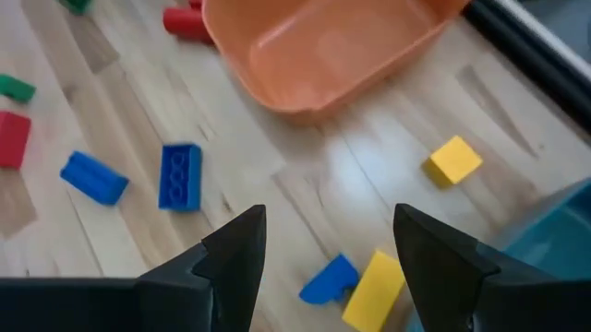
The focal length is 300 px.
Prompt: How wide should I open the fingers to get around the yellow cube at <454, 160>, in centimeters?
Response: 3.0 cm

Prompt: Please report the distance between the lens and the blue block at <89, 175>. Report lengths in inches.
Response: 12.1 in

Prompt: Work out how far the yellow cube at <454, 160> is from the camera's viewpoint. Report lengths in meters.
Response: 0.241 m

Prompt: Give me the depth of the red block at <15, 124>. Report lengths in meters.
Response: 0.342 m

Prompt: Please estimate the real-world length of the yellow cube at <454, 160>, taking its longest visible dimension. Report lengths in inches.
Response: 1.7 in

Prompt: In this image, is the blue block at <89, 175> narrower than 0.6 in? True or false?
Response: false

